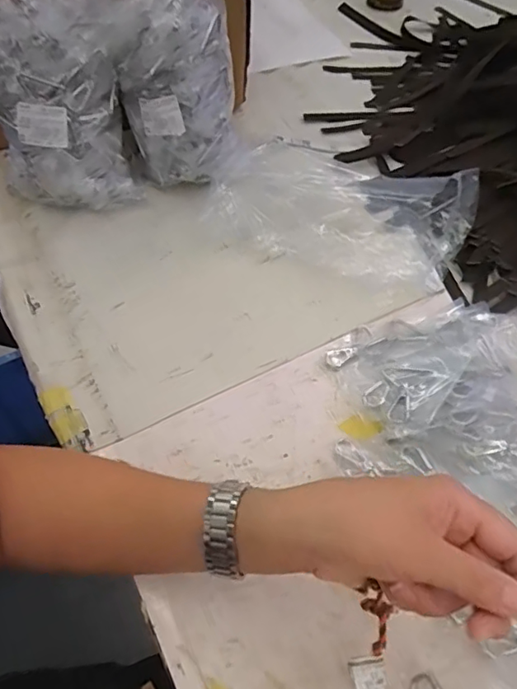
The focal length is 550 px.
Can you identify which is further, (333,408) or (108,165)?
(108,165)

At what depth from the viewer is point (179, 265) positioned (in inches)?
23.64

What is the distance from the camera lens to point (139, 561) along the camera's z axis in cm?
38.5

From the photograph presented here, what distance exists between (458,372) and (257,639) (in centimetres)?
27.6

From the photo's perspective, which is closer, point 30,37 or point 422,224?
point 30,37

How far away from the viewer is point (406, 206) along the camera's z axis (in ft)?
2.142

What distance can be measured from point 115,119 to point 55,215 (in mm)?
129

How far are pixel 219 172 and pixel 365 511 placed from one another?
46.1 cm

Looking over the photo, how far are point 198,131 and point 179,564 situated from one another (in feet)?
1.494

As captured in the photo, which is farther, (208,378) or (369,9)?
(369,9)

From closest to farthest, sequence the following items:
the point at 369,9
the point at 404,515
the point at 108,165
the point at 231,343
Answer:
the point at 404,515, the point at 231,343, the point at 108,165, the point at 369,9

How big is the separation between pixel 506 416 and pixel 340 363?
15.2cm

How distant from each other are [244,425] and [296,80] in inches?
22.60

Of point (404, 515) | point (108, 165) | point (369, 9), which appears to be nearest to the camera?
point (404, 515)

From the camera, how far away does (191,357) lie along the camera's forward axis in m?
0.532

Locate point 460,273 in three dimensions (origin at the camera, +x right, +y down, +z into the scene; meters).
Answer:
(0.221, -0.078, 0.606)

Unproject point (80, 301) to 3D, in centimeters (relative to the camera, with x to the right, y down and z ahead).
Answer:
(-18.6, -4.5, 56.3)

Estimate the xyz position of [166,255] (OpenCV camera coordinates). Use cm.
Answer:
(-10.3, -10.0, 60.6)

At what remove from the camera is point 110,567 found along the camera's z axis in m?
0.387

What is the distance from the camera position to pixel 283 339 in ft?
1.821

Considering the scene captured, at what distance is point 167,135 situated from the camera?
1.960ft

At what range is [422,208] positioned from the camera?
0.645m

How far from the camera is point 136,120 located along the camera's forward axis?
62.7 centimetres
